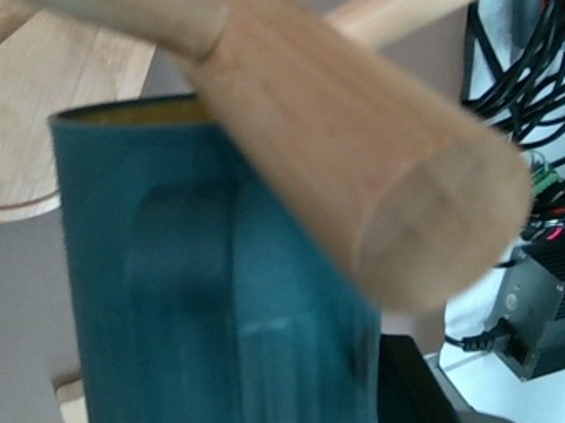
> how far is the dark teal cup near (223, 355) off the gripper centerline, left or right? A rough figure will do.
Right: 10 mm
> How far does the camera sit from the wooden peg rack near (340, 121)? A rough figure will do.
77 mm
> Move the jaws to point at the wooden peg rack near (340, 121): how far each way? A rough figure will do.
Right: 24 mm; up: 70 mm
